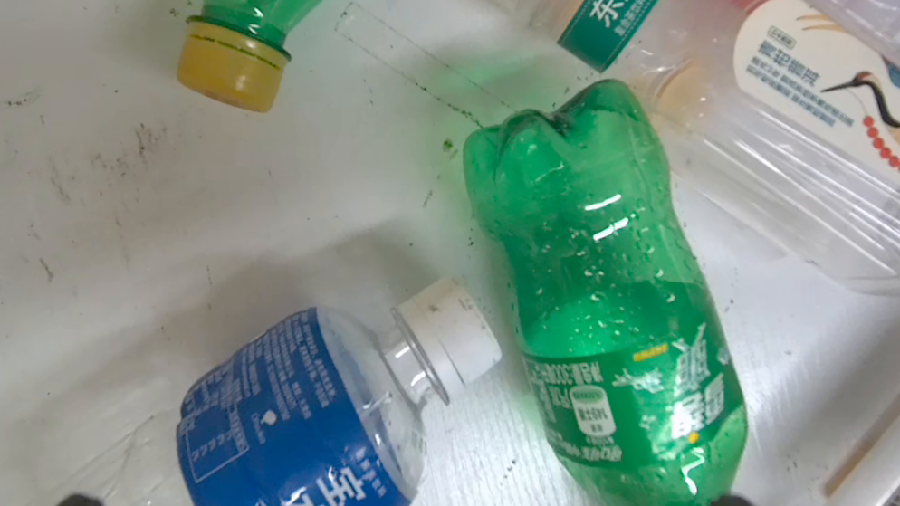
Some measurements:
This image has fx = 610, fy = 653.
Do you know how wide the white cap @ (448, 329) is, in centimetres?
2.0 cm

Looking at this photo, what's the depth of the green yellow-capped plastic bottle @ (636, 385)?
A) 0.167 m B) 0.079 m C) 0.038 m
A)

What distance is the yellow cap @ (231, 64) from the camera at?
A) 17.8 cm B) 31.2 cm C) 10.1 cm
A)

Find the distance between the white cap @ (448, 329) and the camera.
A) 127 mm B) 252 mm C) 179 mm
C)

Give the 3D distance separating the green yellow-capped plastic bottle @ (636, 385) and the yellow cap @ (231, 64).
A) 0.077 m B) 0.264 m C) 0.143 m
C)

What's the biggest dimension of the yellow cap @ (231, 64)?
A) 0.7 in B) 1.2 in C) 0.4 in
B)

